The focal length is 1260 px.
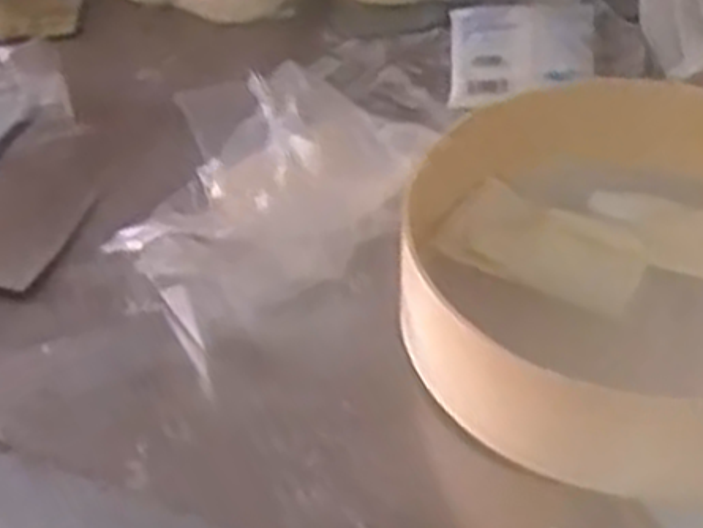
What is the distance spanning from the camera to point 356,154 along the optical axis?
0.827 metres

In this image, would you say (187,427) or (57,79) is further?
(57,79)

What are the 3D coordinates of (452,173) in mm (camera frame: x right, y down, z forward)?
(65, -58, 809)

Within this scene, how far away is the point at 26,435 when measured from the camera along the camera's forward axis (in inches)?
28.70

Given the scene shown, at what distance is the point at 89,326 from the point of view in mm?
797

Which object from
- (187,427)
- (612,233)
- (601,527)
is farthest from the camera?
(612,233)

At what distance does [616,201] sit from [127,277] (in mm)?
323

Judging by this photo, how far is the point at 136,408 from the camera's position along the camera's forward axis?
2.433 feet

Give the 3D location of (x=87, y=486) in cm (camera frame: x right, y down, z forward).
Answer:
(-13.8, 11.9, 69.9)

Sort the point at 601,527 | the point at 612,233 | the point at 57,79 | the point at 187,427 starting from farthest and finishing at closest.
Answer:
1. the point at 57,79
2. the point at 612,233
3. the point at 187,427
4. the point at 601,527

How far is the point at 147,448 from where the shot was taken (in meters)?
0.714

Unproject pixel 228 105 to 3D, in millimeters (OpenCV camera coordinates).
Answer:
(-92, -121, 998)

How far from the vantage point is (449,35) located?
1063mm

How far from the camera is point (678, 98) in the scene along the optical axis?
814 mm

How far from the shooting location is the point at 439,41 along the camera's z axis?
1.055 m

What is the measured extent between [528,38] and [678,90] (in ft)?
0.740

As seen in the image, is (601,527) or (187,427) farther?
(187,427)

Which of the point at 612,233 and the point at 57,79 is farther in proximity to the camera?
the point at 57,79

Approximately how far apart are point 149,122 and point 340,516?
396mm

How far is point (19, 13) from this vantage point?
42.19 inches

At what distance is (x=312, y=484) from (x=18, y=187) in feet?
1.081

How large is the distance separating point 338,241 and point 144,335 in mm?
132

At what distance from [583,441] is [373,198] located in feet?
0.758
